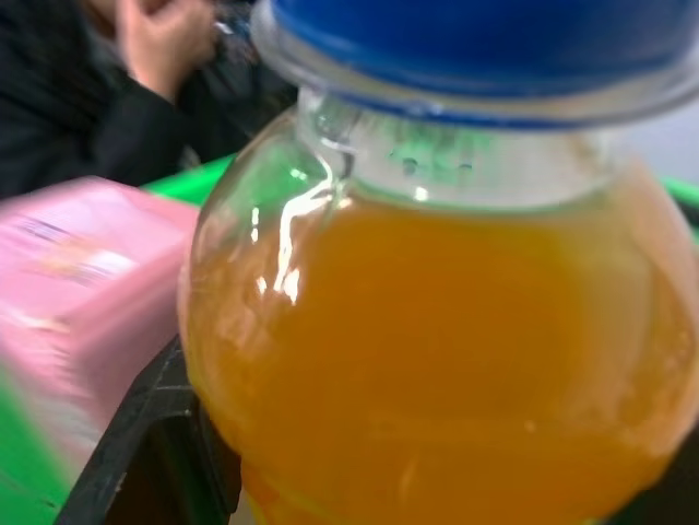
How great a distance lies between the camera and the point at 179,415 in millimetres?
64

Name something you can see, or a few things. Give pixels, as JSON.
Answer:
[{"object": "carton", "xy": [75, 284]}]

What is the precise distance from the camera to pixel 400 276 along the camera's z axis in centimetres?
6.2

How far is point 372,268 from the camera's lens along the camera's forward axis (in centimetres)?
6.3

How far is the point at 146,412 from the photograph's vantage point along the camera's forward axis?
0.064 metres

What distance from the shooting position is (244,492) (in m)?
0.064

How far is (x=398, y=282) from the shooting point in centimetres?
6.1
